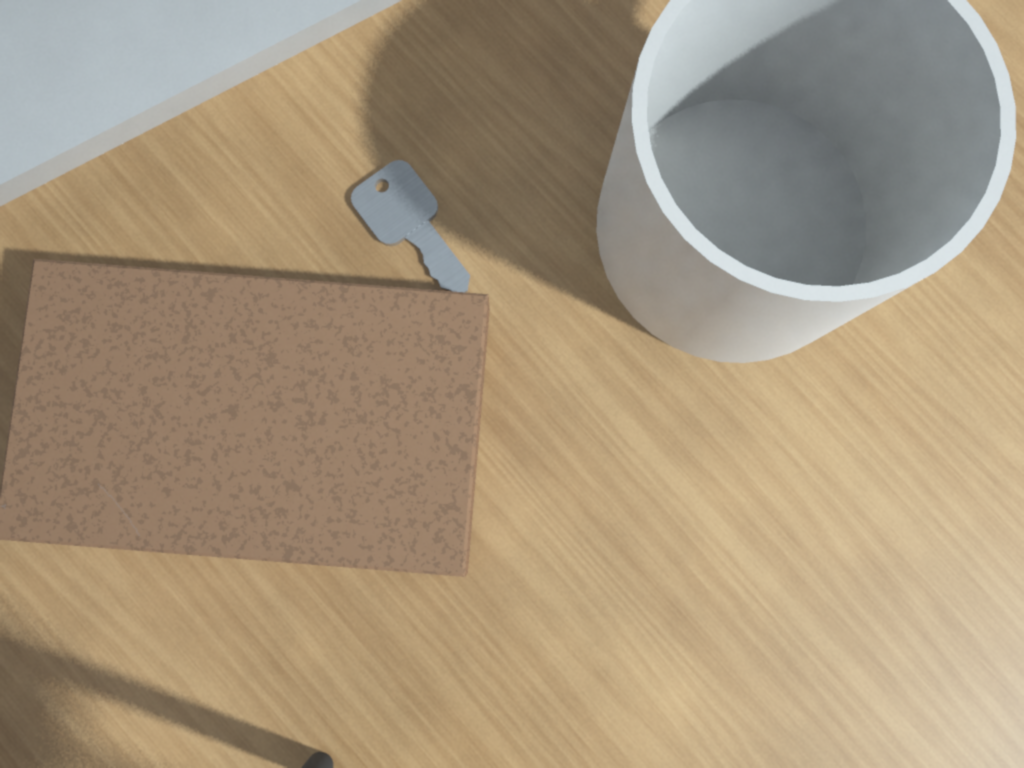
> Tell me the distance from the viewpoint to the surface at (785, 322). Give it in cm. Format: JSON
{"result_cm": 21.7}
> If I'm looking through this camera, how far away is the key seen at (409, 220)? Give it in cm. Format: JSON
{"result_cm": 27.6}
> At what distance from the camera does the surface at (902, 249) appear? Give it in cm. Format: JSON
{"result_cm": 23.9}
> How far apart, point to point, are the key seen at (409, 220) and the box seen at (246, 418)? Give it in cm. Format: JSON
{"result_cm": 7.1}
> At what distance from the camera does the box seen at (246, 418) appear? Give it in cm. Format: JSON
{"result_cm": 25.1}
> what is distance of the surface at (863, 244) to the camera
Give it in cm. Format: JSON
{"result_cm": 27.4}
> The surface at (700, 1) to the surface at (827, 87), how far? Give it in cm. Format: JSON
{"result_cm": 6.4}
